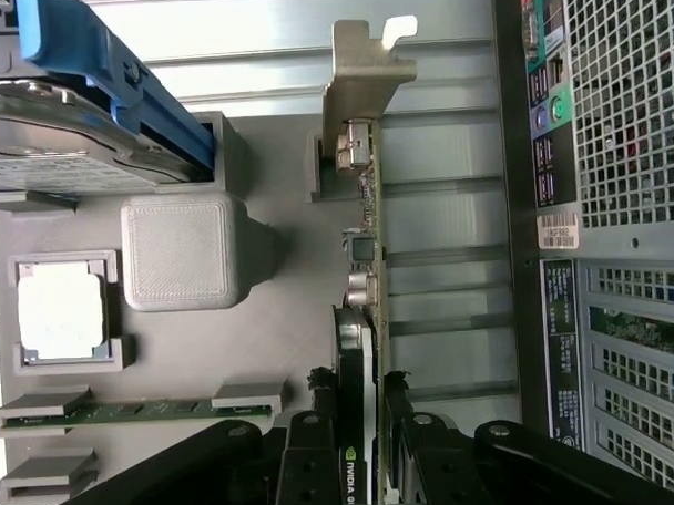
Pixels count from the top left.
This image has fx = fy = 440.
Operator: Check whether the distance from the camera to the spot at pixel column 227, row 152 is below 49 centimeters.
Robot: Yes.
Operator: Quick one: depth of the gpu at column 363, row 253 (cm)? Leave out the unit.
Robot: 15.2
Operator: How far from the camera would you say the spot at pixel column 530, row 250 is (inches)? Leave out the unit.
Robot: 9.3
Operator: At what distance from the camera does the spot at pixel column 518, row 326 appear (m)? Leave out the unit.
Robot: 0.237
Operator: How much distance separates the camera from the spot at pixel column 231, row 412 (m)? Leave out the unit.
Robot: 0.222
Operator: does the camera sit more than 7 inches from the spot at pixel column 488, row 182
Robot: Yes.
